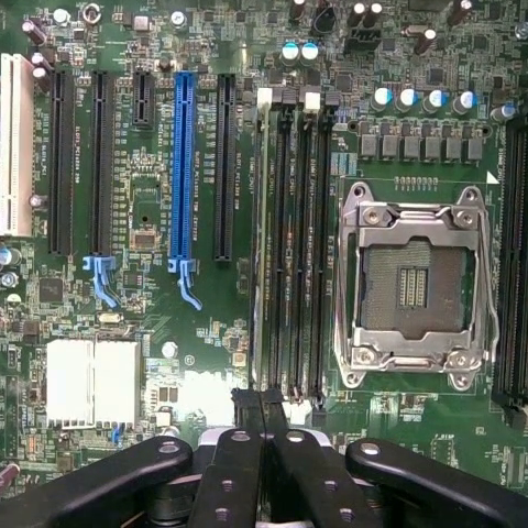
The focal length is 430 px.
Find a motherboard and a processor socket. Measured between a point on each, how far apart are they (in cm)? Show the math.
Motherboard: pixel (314, 200), depth ≈ 21.6 cm
Processor socket: pixel (414, 299), depth ≈ 21.7 cm
Offset in the image plane ≈ 7.1 cm
Depth offset = 21.7 − 21.6 = 0.1 cm
Straight-line distance = √(offset in the image plane² + depth offset²) = √(7.1² + 0.1²) = 7.1 cm
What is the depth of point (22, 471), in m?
0.225
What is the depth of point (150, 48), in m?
0.216
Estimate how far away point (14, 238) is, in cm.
22.0
